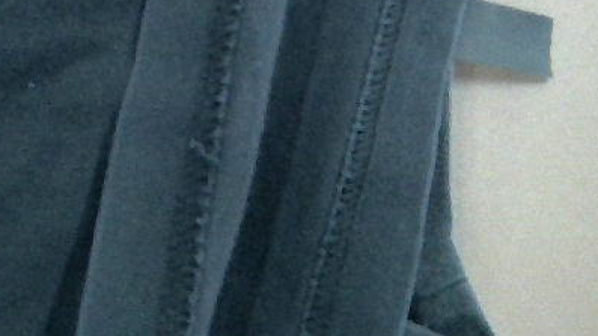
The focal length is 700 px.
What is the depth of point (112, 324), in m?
0.144
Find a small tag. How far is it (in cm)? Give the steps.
Location: (502, 36)
Endpoints: (501, 66), (513, 8)
Apparent span = √((513 − 501)² + (66 − 8)²) = 59 px
True span ≈ 1.5 cm
Distance from the camera = focal length × true span ÷ apparent span = 700 × 1.5 ÷ 59 = 17.8 cm
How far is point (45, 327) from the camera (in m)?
0.145
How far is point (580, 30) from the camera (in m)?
0.179
